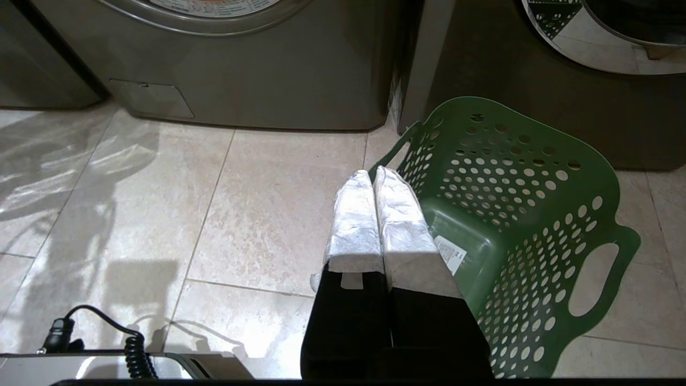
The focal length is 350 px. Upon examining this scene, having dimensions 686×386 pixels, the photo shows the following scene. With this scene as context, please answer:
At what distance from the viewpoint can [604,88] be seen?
1.942ft

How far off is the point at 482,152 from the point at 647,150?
17.31 inches

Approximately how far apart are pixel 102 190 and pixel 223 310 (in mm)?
430

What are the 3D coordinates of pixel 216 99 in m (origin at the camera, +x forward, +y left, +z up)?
(0.785, 0.288, 0.216)

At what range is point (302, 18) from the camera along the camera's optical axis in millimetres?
585

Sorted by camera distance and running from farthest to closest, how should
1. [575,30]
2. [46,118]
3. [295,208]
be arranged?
[46,118], [295,208], [575,30]

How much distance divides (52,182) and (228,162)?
0.423 metres

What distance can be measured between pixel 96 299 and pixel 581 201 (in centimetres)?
91.6

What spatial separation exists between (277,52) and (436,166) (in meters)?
0.373

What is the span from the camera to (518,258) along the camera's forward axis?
65.9cm

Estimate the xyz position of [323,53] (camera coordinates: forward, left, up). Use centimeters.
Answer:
(64.9, 3.6, 26.4)

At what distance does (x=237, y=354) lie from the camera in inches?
25.72

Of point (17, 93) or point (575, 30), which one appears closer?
point (575, 30)

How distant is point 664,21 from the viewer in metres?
0.485

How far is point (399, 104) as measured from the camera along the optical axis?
0.824 m

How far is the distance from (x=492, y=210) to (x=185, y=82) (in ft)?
2.311

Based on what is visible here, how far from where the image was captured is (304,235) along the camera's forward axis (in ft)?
2.491

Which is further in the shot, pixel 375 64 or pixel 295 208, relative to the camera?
pixel 295 208

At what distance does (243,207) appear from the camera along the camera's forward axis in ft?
2.600

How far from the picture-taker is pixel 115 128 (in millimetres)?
898

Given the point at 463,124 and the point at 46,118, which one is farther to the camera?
the point at 46,118

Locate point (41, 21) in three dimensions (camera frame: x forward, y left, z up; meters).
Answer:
(0.725, 0.638, 0.366)

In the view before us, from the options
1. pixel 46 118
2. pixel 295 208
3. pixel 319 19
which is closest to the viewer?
pixel 319 19
